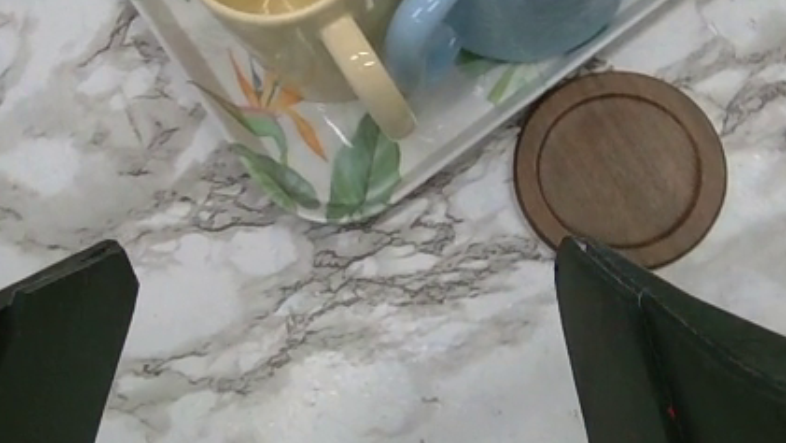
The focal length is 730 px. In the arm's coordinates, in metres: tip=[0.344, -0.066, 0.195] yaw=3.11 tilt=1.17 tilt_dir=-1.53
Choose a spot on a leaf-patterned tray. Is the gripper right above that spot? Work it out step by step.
Leaf-patterned tray: at (323, 163)
Where the gripper would land: (430, 321)
Gap right in the image ≈ -0.047 m
Gap up in the image ≈ 0.073 m
Image right, in the arm's axes = (cos(yaw), sin(yaw)) = (cos(3.11), sin(3.11)) = (-1.000, 0.032)
Image up, in the arm's axes = (-sin(yaw), cos(yaw)) = (-0.032, -1.000)
Move = gap right × image right + gap up × image up = -0.047 × (-1.000, 0.032) + 0.073 × (-0.032, -1.000) = (0.045, -0.075) m
Target = tip + move = (0.344, -0.066) + (0.045, -0.075) = (0.389, -0.141) m
Length of the move = √(0.045² + (-0.075)²) = 0.087 m
Lined up (within 0.02 m)? 0.087 ≥ 0.02, so no
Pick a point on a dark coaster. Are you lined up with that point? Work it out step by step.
Dark coaster: at (618, 165)
Where the gripper would land: (430, 321)
Gap right in the image ≈ 0.085 m
Gap up in the image ≈ 0.064 m
Image right, in the arm's axes = (cos(yaw), sin(yaw)) = (cos(3.11), sin(3.11)) = (-1.000, 0.032)
Image up, in the arm's axes = (-sin(yaw), cos(yaw)) = (-0.032, -1.000)
Move = gap right × image right + gap up × image up = 0.085 × (-1.000, 0.032) + 0.064 × (-0.032, -1.000) = (-0.087, -0.061) m
Target = tip + move = (0.344, -0.066) + (-0.087, -0.061) = (0.257, -0.127) m
Length of the move = √((-0.087)² + (-0.061)²) = 0.106 m
Lined up (within 0.02 m)? 0.106 ≥ 0.02, so no
